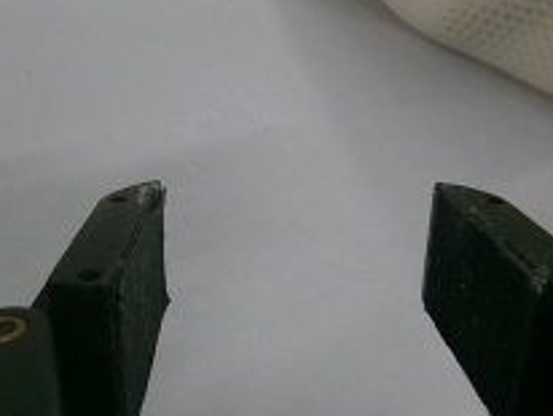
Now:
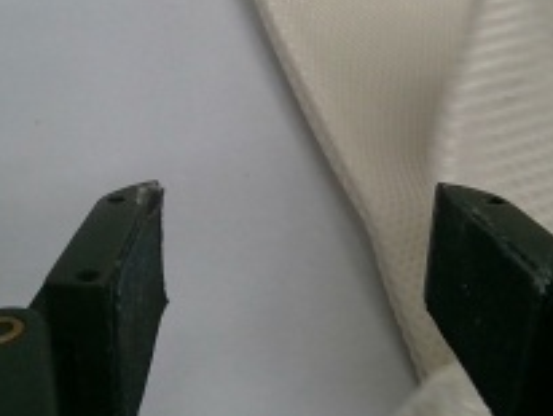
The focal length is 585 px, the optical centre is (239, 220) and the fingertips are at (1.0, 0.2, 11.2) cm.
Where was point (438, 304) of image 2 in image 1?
[440, 303]
